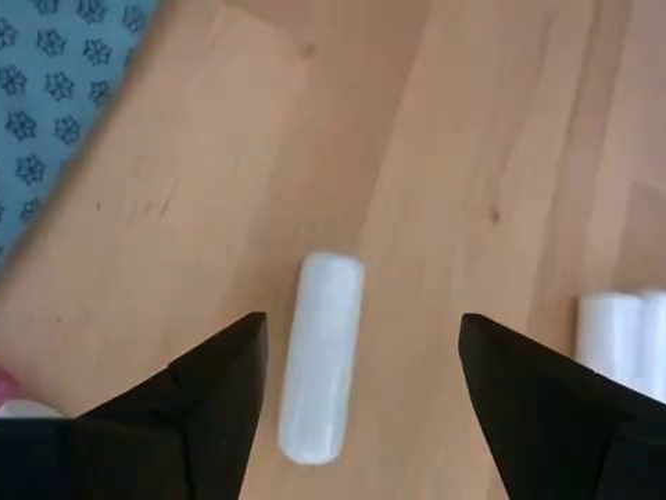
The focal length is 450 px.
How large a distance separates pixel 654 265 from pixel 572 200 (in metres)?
0.071

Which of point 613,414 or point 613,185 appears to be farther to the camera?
point 613,185

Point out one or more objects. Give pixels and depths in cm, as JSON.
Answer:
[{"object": "single white roll", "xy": [323, 354], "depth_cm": 18.7}]

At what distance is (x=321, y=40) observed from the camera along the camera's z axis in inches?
8.99

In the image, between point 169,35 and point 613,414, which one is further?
point 169,35

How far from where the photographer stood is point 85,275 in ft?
0.577

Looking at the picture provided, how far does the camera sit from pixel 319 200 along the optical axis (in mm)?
215

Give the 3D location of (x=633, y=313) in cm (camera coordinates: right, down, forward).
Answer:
(15.3, 3.2, 23.2)

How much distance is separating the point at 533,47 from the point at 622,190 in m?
0.103

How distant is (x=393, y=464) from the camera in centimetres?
20.7

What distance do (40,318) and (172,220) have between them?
2.48 inches

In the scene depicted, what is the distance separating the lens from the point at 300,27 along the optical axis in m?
0.226

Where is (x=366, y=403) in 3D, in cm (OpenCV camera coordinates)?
(1.5, 7.1, 20.7)

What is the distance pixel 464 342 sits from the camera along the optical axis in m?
0.105

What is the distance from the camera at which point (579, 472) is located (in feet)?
0.215

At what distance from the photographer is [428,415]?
0.711ft

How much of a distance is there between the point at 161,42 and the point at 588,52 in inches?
10.16
